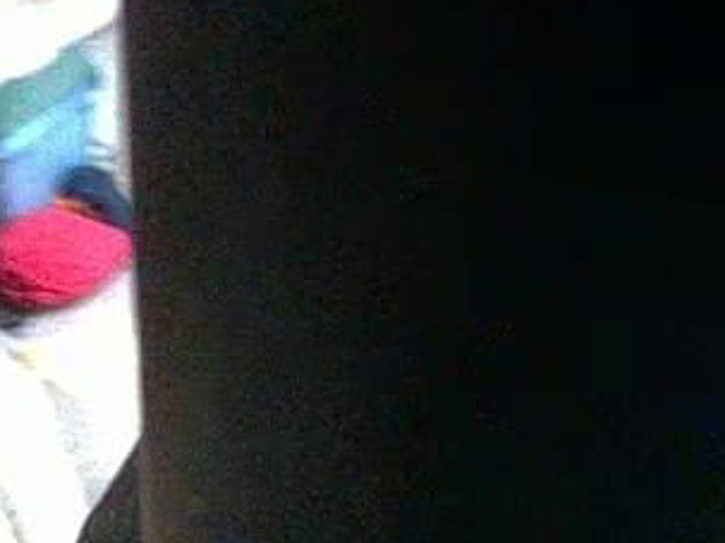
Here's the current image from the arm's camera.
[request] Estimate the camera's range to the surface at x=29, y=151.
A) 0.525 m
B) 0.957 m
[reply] B
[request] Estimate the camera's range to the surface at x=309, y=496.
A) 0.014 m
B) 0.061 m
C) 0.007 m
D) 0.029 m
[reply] B
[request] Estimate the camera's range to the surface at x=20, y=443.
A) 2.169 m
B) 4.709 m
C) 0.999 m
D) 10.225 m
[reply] C
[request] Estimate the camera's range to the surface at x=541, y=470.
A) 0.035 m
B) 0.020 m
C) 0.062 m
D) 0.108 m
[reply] C
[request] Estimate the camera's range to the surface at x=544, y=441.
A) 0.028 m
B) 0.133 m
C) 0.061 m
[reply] C
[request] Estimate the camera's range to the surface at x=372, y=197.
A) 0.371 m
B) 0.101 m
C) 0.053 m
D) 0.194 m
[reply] C
